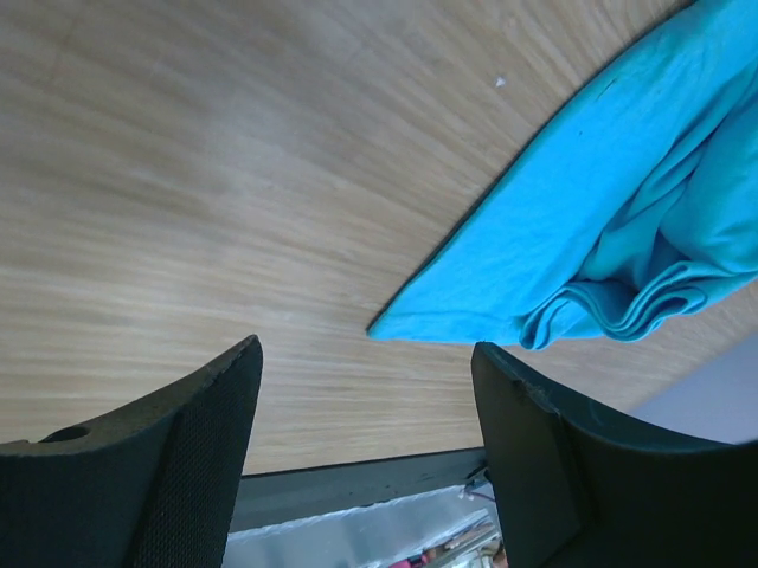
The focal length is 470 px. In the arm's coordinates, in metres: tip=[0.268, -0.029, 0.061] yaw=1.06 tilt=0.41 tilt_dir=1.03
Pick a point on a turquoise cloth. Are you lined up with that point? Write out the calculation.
Turquoise cloth: pixel (617, 230)
Where the gripper would land: (315, 238)
Gap right in the image: about 0.160 m
Gap up in the image: about -0.044 m
Image right, in the arm's axes = (cos(yaw), sin(yaw)) = (cos(1.06), sin(1.06)) = (0.489, 0.872)
Image up, in the arm's axes = (-sin(yaw), cos(yaw)) = (-0.872, 0.489)
Move = gap right * image right + gap up * image up = 0.160 * (0.489, 0.872) + (-0.044) * (-0.872, 0.489) = (0.117, 0.118) m
Goal = tip + move = (0.268, -0.029) + (0.117, 0.118) = (0.385, 0.089) m
Distance to move = sqrt(0.117^2 + 0.118^2) = 0.166 m
Lined up (within 0.02 m)? 0.166 >= 0.02, so no
